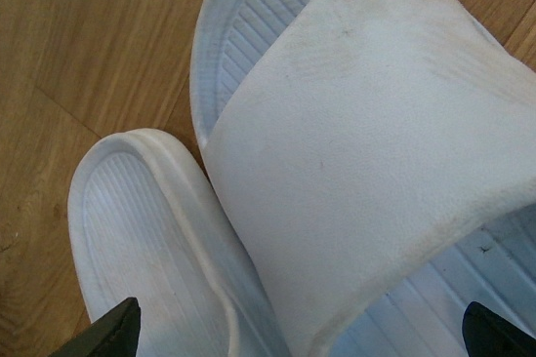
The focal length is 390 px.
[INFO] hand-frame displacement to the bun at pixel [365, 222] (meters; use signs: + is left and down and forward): Not in frame.
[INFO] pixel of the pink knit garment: No pink knit garment visible.
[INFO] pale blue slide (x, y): [252, 45]
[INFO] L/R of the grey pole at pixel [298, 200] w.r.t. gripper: Not in view.
